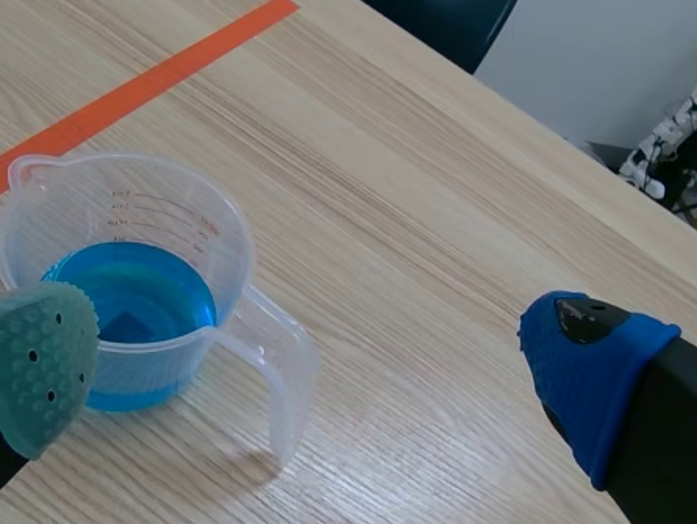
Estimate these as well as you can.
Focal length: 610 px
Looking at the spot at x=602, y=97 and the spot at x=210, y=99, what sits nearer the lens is the spot at x=210, y=99.
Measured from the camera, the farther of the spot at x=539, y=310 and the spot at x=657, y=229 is the spot at x=657, y=229.
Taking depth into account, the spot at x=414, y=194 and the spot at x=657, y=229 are 23.9 cm apart.
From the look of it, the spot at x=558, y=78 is 157.4 cm from the camera.
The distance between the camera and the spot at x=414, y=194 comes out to 44.0 cm.
